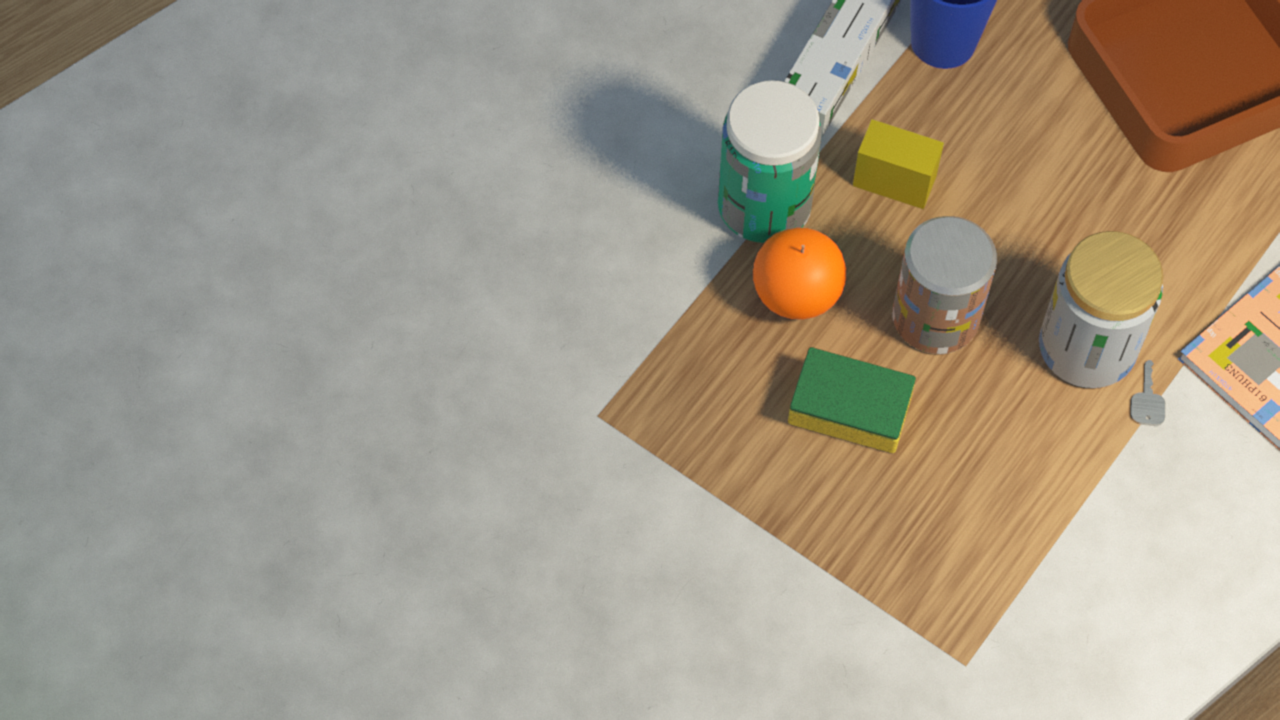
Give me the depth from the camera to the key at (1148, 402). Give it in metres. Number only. 1.97
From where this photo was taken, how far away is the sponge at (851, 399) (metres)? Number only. 1.94
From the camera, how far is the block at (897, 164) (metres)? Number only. 2.02
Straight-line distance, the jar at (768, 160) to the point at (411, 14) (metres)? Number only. 0.41
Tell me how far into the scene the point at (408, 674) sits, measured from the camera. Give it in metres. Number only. 1.86
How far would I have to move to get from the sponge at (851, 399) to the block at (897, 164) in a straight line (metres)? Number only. 0.22
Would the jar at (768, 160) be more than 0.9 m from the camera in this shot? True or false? true
